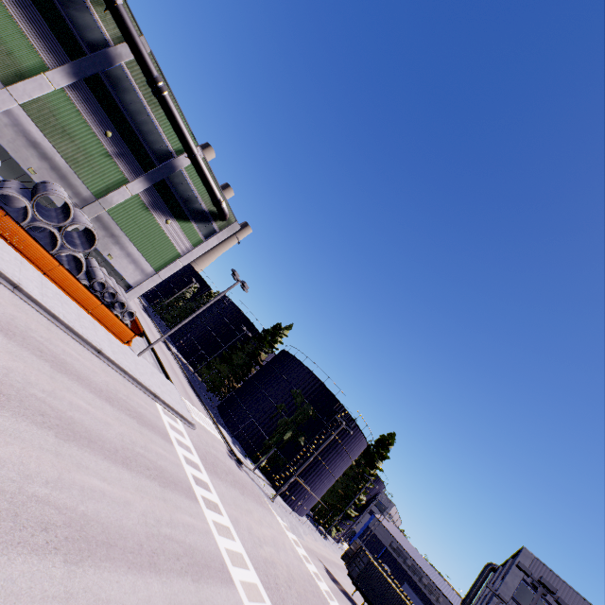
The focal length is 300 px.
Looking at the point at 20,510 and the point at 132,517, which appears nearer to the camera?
the point at 20,510

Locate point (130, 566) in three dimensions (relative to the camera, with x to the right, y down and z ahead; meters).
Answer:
(-4.45, 6.86, 7.85)

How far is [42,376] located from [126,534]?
6.03 m

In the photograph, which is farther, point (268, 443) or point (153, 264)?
point (268, 443)

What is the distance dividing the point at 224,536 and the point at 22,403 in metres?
10.7

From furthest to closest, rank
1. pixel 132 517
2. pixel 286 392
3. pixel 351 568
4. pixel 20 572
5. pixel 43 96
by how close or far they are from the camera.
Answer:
pixel 286 392, pixel 351 568, pixel 43 96, pixel 132 517, pixel 20 572

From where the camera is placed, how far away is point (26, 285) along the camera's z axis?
561 inches

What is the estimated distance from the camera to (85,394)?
12312 mm

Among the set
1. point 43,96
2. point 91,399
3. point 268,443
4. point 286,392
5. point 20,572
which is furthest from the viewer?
point 286,392

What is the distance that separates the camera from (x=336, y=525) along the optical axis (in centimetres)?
4219

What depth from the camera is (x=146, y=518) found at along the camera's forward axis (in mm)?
9891

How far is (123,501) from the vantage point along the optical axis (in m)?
9.50

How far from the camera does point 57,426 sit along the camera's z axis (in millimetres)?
9297

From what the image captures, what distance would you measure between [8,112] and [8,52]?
351 cm

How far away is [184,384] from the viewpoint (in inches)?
1335

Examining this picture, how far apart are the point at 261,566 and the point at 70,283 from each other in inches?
754

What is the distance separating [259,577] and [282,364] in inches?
1094

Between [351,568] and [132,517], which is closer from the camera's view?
[132,517]

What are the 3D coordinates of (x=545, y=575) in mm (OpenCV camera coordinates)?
(22028, 24680, 27375)

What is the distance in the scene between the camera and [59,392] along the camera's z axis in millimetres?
10727

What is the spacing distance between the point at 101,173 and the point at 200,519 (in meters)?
25.8

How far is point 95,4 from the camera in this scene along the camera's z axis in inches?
814

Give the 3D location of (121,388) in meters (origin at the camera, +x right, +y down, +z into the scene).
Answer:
(-9.69, 4.63, 16.19)
